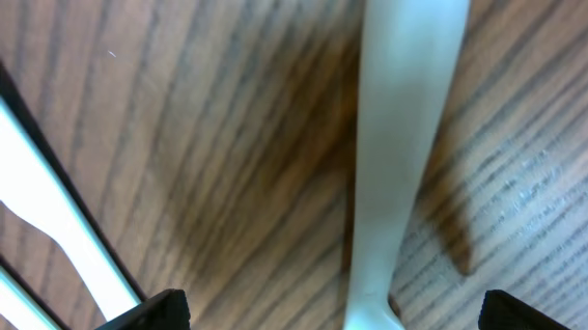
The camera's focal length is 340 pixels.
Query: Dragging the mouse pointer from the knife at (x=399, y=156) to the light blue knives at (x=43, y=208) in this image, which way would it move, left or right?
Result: left
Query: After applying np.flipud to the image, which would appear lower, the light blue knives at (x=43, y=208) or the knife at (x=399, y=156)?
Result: the knife
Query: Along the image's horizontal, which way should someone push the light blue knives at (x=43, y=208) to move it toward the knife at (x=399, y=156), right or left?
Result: right
